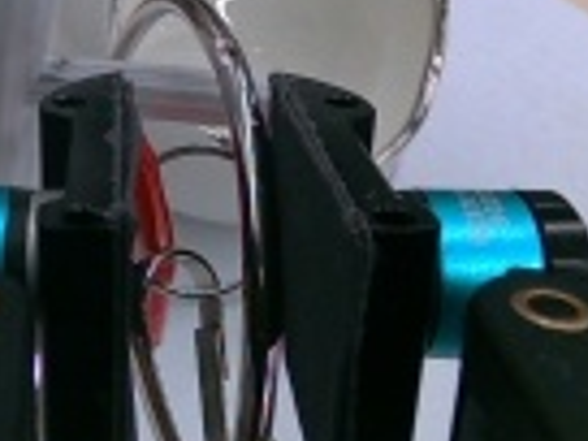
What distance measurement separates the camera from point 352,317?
0.278 ft

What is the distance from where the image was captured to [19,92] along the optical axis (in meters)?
0.13

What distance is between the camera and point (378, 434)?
9.0 cm

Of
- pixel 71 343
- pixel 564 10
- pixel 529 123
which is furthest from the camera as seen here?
pixel 564 10

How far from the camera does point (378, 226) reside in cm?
8.2

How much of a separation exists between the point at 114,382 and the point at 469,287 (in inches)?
1.25

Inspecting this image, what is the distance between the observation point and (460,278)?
3.40 inches

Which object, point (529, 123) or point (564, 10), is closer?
point (529, 123)

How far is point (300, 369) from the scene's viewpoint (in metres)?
0.10

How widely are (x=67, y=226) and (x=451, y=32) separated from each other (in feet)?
1.25

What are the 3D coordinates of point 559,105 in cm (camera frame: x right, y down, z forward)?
(11.3, -5.1, 43.7)

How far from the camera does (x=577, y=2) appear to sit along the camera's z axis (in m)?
0.50

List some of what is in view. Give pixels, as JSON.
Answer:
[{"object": "big metal key ring", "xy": [209, 222]}]

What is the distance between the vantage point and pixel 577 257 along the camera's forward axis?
90 mm

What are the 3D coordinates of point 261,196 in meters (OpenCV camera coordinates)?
(-0.004, -0.003, 0.117)

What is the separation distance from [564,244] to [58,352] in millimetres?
46

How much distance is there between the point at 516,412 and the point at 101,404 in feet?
0.11
